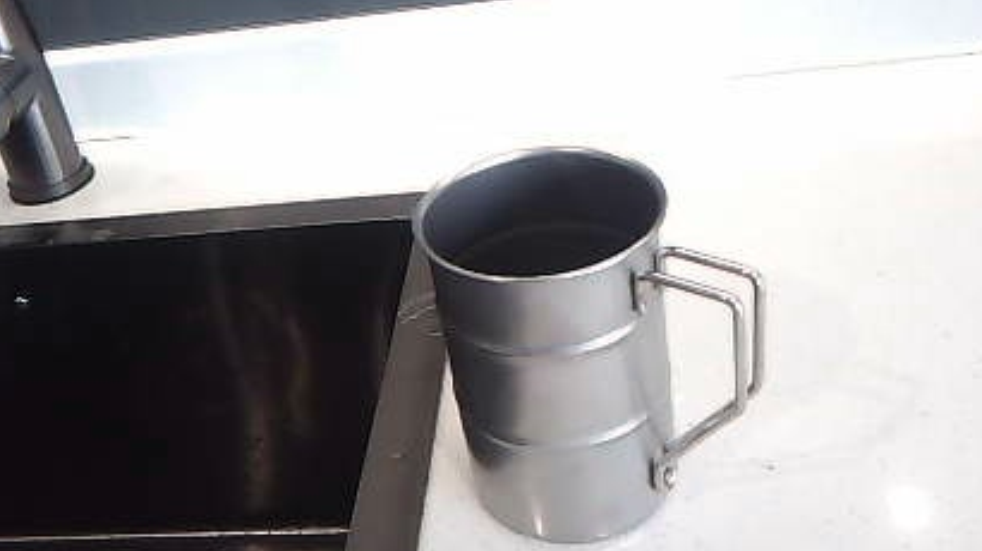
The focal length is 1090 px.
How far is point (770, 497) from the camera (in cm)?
35.0
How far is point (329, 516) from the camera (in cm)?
62.0
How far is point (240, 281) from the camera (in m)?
0.549
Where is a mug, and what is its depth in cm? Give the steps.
Pixel: (537, 238)
Endpoints: (562, 150), (650, 513)
Size in pixels = sqrt((650 - 562)^2 + (513 - 150)^2) = 374 px
Physical size: about 11.8 cm
Depth = focal length * physical size / size in pixels = 1090 * 11.8 / 374 = 34.4 cm
